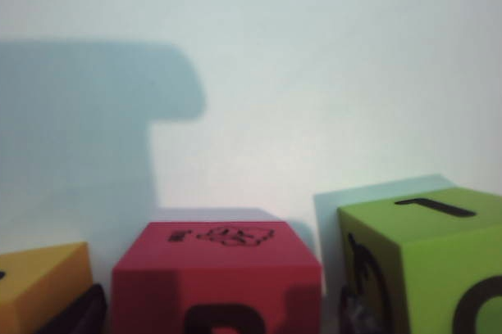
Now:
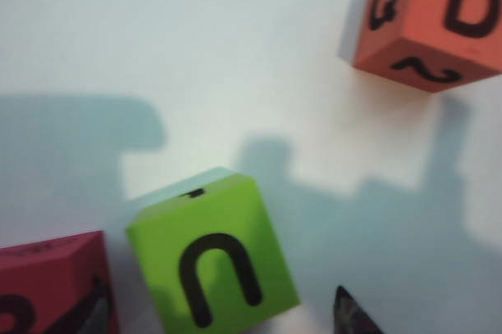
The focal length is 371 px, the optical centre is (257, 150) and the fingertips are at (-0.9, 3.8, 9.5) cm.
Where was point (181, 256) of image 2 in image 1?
[459, 302]
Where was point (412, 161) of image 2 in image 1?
out of view
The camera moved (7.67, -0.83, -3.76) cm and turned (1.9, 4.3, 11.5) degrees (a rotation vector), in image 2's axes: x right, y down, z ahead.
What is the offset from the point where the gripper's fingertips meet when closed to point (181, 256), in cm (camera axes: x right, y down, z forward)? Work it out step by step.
Match in image 1: (459, 302)
Lens distortion: small
Without the rotation = (459, 302) rotated by (-1.9, -4.3, -11.5) degrees = (453, 270)
Disparity in x = 453 − 181 = 272 px
Pixels from centre = 453 − 257 = 196 px
Depth = (focal length × move right − pixels from centre × move ahead) ÷ disparity = (371 × 7.67 − 196 × (-3.76)) ÷ 272 = (2845.57 − (-736.96)) ÷ 272 = 3582.53 ÷ 272 = 13.2 cm
Right of the camera = (x − centre x) × depth ÷ focal length = (181 − 257) × 13.2 ÷ 371 = -2.7 cm
Down from the camera = (y − centre y) × depth ÷ focal length = (256 − 150) × 13.2 ÷ 371 = 3.8 cm
Offset = (right, down, depth) − fingertips = (-2.7, 3.8, 13.2) − (-0.9, 3.8, 9.5) = (-1.8, 0.0, 3.7) cm
Would the fingertips close on that exact spot? no
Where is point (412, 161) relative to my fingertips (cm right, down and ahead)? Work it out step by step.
Match in image 1: out of view, so can't triangulate
Depth by eye ≈ 20.8 cm
Right of the camera = (x − centre x) × depth ÷ focal length = (412 − 257) × 20.8 ÷ 371 = 8.7 cm
Down from the camera = (y − centre y) × depth ÷ focal length = (161 − 150) × 20.8 ÷ 371 = 0.6 cm
Offset = (right, down, depth) − fingertips = (8.7, 0.6, 20.8) − (-0.9, 3.8, 9.5) = (9.6, -3.2, 11.3) cm
Would the fingertips close on that exact spot? no
